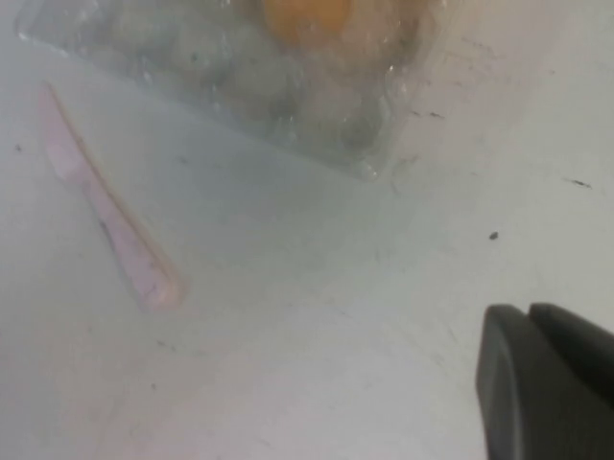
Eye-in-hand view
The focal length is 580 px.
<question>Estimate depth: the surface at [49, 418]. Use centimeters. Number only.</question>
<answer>35.4</answer>
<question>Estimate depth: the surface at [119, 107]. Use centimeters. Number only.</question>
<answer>37.0</answer>
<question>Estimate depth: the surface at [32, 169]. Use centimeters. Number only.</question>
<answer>38.3</answer>
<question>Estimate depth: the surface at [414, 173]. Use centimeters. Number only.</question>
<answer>30.9</answer>
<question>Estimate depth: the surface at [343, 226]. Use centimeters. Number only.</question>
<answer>31.5</answer>
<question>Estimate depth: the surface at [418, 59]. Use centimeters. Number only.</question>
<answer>31.8</answer>
